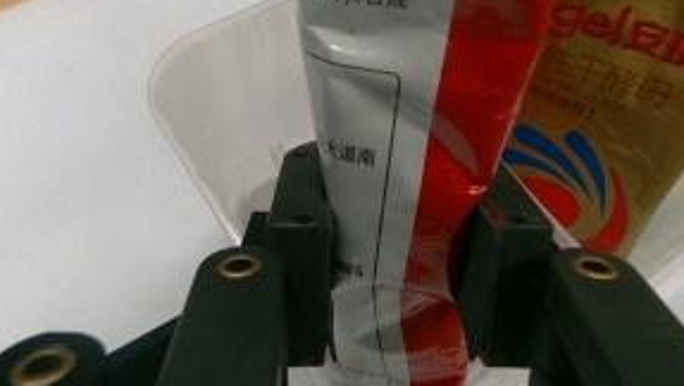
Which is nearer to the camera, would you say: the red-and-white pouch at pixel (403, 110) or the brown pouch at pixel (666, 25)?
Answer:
the red-and-white pouch
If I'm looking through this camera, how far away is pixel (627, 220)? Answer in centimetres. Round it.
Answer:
18 cm
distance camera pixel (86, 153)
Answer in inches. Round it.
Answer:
10 in
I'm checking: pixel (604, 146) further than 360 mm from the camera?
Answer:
no
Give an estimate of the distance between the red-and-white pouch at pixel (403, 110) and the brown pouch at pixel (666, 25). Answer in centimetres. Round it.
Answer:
12 cm
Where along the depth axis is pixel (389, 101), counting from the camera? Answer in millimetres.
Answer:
72 mm
